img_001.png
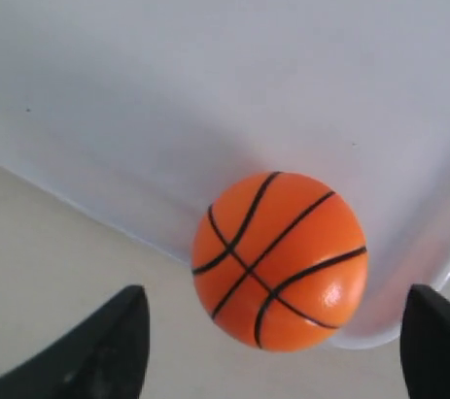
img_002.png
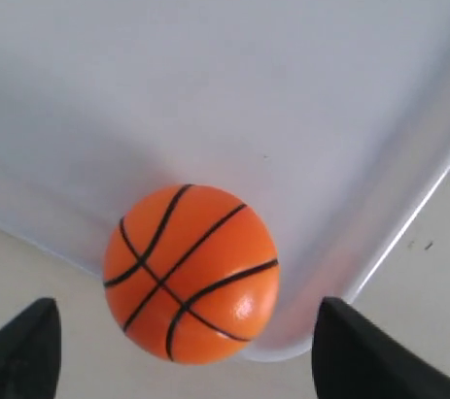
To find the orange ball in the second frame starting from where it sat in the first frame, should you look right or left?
left

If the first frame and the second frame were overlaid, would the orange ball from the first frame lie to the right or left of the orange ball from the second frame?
right

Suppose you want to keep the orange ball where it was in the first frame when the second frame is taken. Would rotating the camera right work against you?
yes

